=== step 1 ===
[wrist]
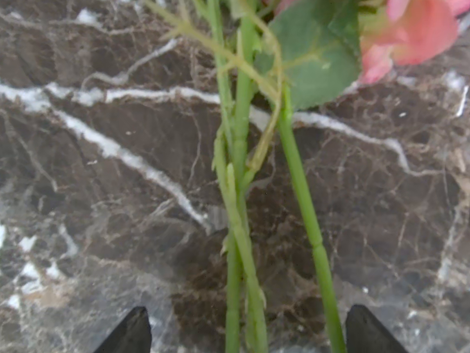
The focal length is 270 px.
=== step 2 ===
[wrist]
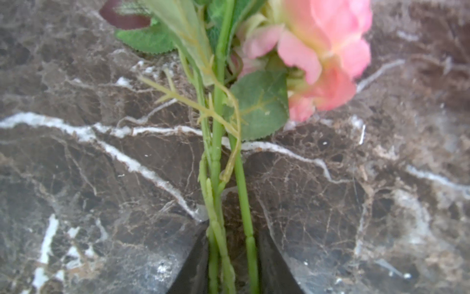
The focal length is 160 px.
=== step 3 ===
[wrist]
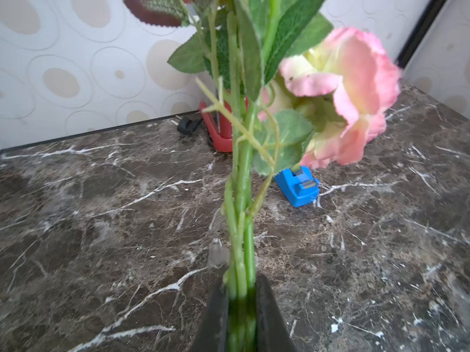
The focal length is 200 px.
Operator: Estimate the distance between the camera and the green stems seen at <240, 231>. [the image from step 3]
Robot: 88 millimeters or so.
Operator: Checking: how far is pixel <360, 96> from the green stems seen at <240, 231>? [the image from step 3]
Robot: Roughly 82 millimeters in a straight line.
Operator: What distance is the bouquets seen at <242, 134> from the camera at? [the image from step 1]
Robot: That's 104 millimeters.
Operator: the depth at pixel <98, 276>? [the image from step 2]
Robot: The camera is 97 millimeters from pixel <98, 276>.
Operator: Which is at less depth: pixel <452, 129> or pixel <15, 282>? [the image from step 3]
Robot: Pixel <15, 282> is the nearer one.
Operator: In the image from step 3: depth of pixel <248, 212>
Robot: Depth: 90 millimeters.
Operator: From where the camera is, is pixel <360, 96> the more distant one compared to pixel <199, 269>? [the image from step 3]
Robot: no
